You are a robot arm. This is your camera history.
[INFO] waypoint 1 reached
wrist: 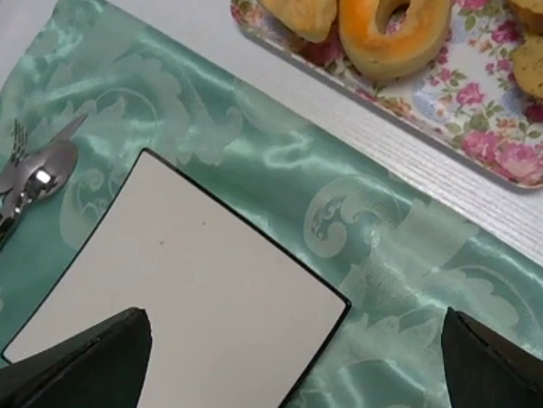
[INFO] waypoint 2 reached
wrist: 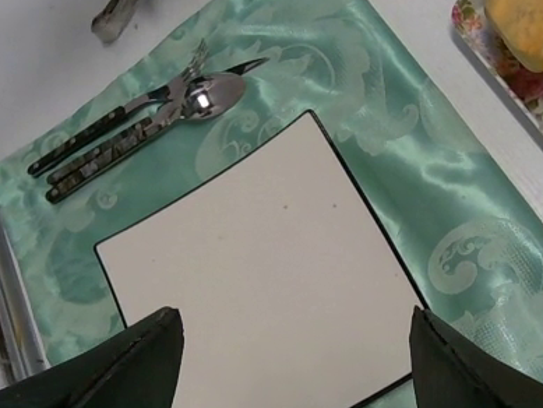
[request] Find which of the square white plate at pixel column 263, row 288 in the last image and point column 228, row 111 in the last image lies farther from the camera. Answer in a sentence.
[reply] Point column 228, row 111 in the last image is the farther one.
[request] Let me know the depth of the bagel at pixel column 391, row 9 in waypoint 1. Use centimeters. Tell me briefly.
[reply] Looks like 42.8 centimeters.
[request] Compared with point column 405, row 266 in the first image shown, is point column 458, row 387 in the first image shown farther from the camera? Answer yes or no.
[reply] No.
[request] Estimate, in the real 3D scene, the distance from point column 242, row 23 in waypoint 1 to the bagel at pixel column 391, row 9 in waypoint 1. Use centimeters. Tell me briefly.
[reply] About 12.3 centimeters apart.
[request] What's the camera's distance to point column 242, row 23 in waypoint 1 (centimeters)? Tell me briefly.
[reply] Roughly 46.9 centimeters from the viewpoint.
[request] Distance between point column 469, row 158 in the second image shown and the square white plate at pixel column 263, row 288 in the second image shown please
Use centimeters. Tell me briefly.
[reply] Best guess: 17.8 centimeters.
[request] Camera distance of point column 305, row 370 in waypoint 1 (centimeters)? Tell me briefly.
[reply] About 39.2 centimeters.
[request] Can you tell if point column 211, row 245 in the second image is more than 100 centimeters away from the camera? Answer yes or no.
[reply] No.
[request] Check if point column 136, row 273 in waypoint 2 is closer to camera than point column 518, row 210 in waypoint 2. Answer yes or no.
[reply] No.
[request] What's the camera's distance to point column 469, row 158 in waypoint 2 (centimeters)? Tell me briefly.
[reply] Maybe 38.7 centimeters.
